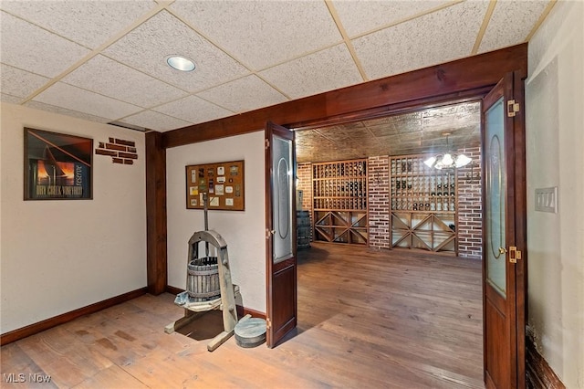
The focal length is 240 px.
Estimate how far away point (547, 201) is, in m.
1.281
